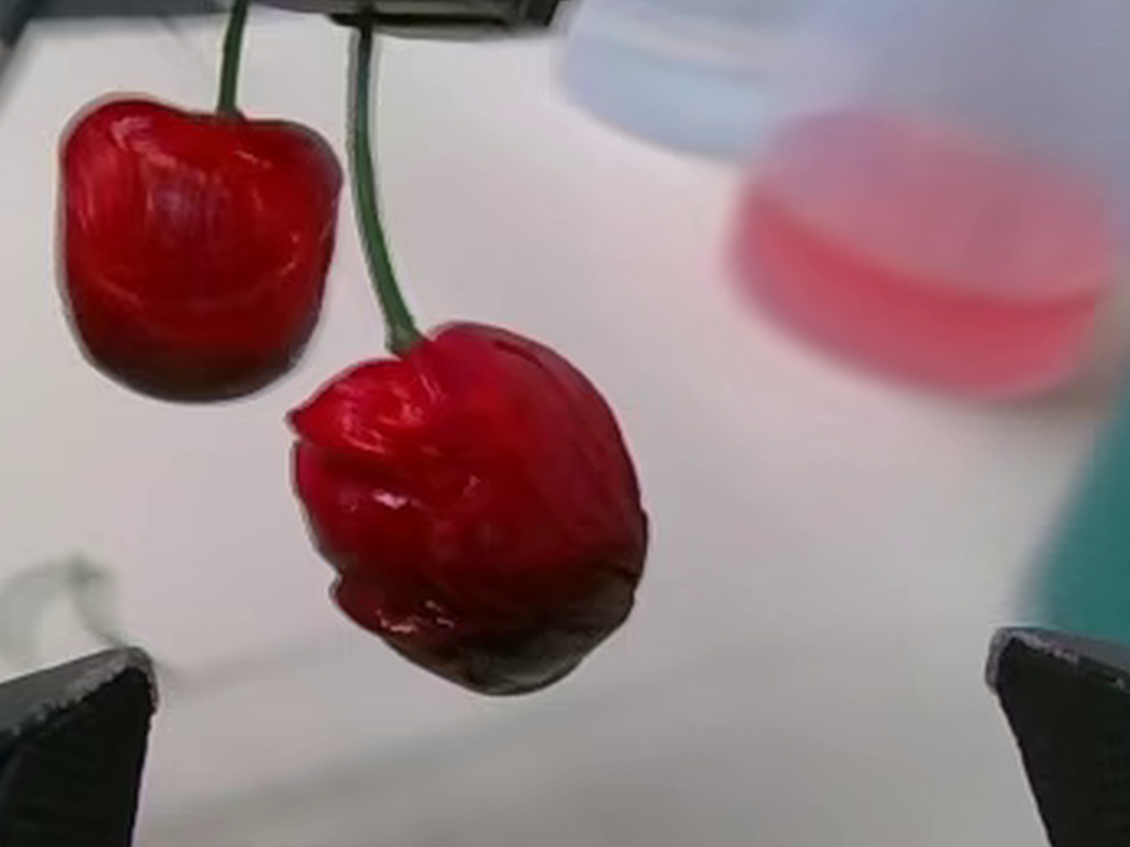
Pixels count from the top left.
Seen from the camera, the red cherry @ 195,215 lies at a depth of 4.5 inches.
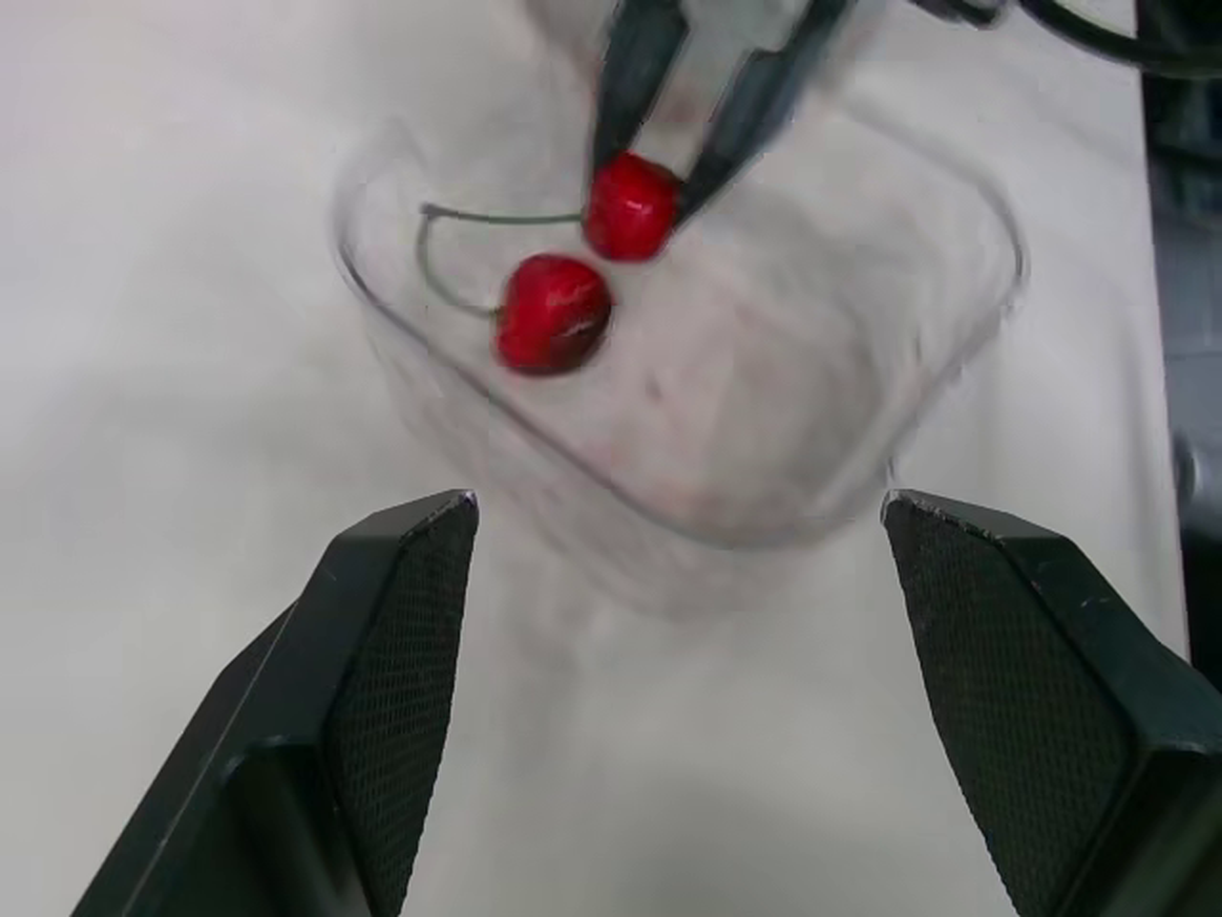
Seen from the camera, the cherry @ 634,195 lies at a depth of 7.0 inches.
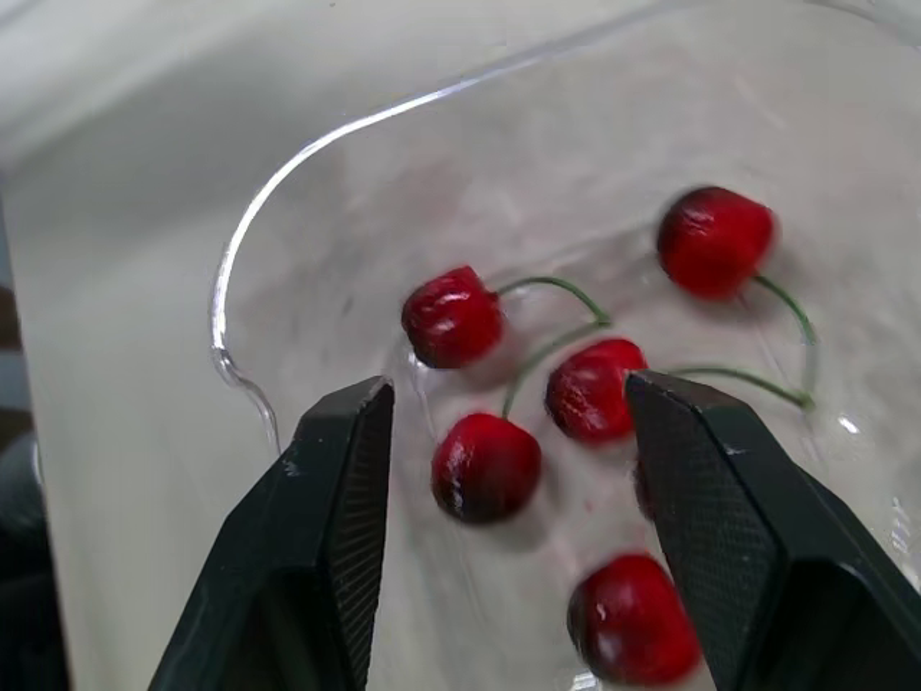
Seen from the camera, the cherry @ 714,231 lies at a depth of 6.1 inches.
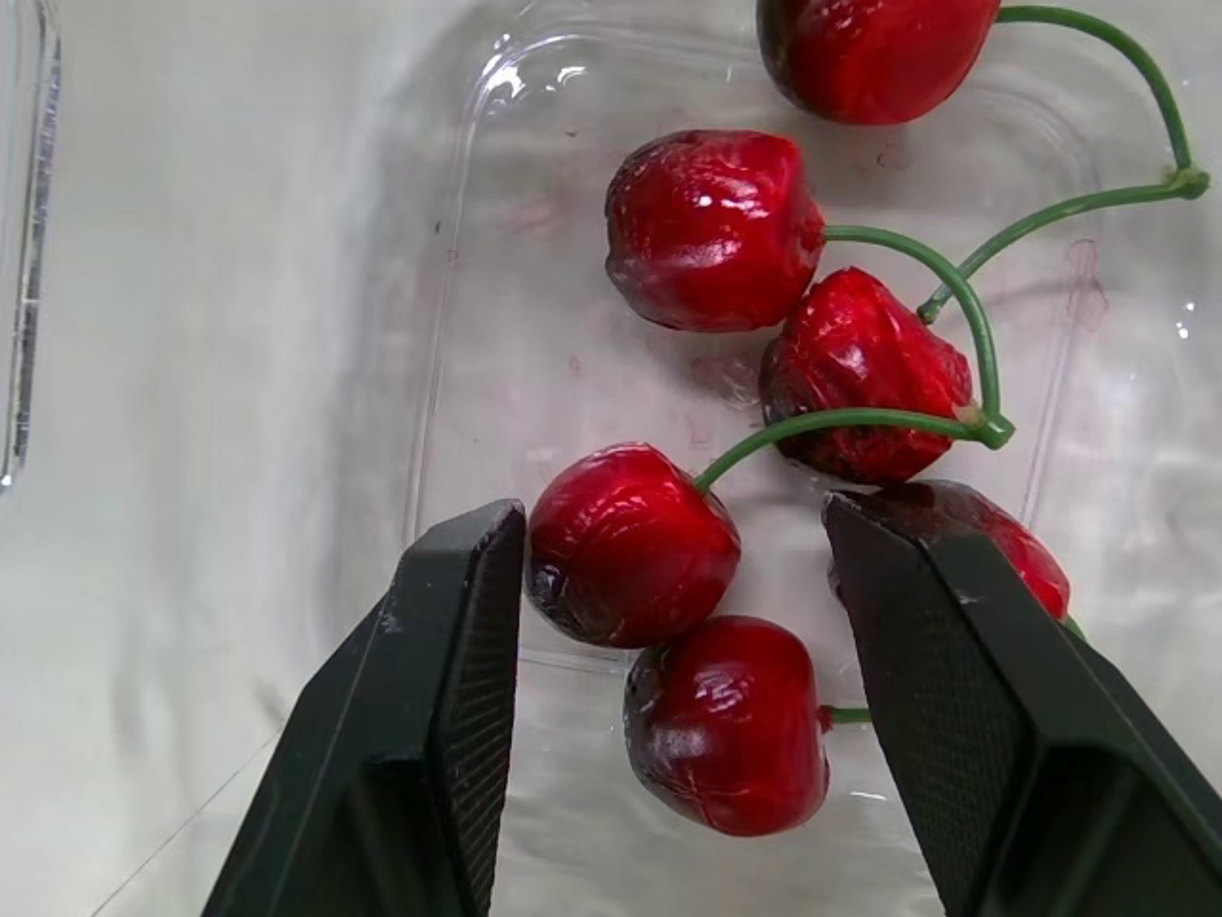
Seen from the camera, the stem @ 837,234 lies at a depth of 4.3 inches.
